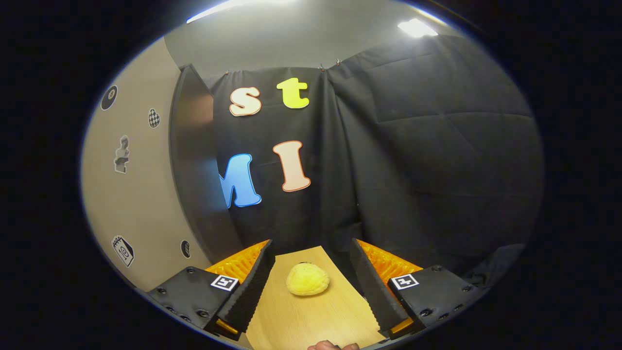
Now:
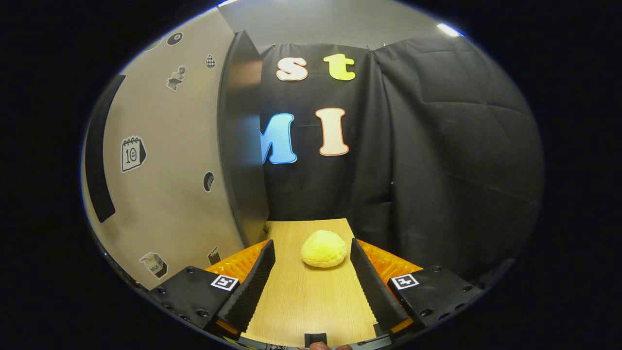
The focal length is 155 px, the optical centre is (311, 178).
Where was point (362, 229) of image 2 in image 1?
[340, 250]
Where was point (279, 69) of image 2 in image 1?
[232, 103]
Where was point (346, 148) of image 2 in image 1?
[308, 181]
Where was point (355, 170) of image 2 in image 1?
[320, 199]
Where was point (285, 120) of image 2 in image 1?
[243, 161]
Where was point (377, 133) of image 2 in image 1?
[336, 160]
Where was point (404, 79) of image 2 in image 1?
[358, 101]
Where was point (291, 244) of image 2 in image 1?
[276, 280]
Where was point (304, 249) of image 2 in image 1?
[289, 283]
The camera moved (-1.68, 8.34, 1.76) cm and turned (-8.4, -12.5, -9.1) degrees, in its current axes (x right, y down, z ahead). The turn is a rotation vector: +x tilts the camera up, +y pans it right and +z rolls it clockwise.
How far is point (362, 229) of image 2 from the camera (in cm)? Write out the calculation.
Same point in image 1: (340, 250)
Lens distortion: too large to triangulate
Depth ≈ 95.5 cm
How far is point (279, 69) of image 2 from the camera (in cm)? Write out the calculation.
Same point in image 1: (232, 103)
Lens distortion: too large to triangulate
Depth ≈ 70.8 cm
